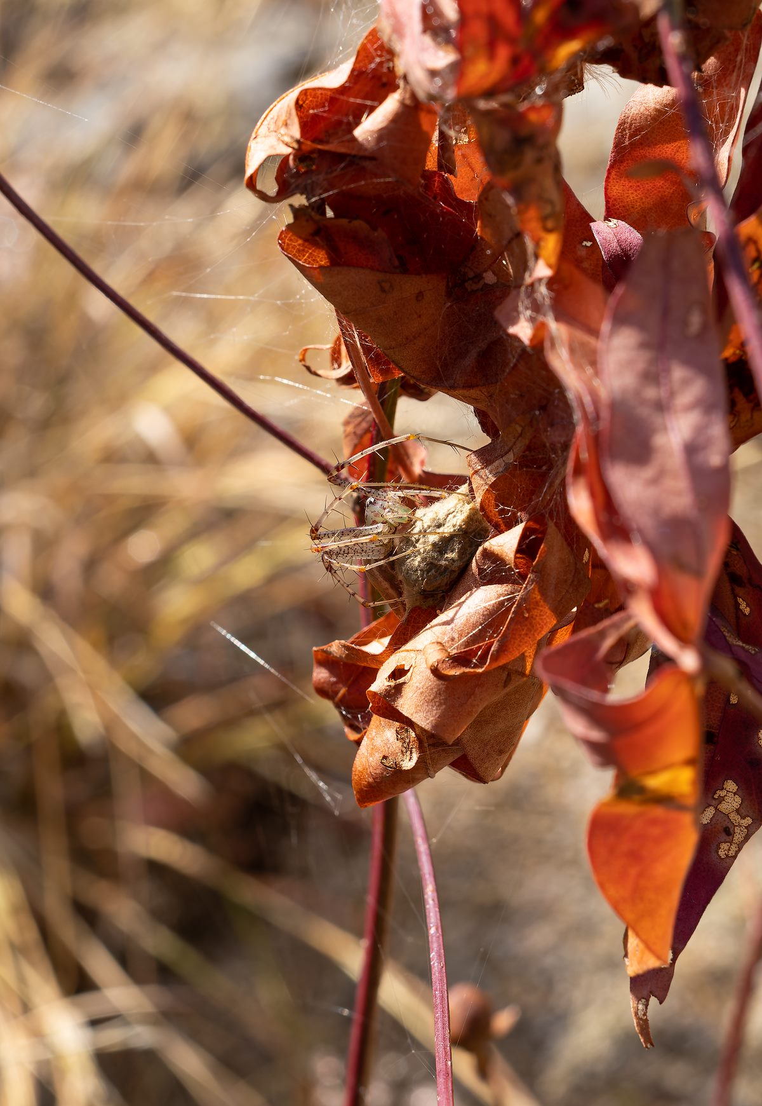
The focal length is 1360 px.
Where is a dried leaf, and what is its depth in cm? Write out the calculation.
Pixel: (658, 446)
Edge pixels: (658, 237), (672, 655)
Apparent size = √((672 - 658)² + (655 - 237)²) = 418 px
Real size ≈ 7.3 cm
Depth = focal length · real size / apparent size = 1360 · 7.3 / 418 = 23.8 cm
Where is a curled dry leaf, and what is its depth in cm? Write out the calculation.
Pixel: (641, 782)
Edge pixels: (608, 620), (664, 961)
Apparent size = √((664 - 608)² + (961 - 620)²) = 346 px
Real size ≈ 6.3 cm
Depth = focal length · real size / apparent size = 1360 · 6.3 / 346 = 24.8 cm
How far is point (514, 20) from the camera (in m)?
0.248
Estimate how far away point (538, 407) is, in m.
0.306
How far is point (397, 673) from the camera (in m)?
0.316
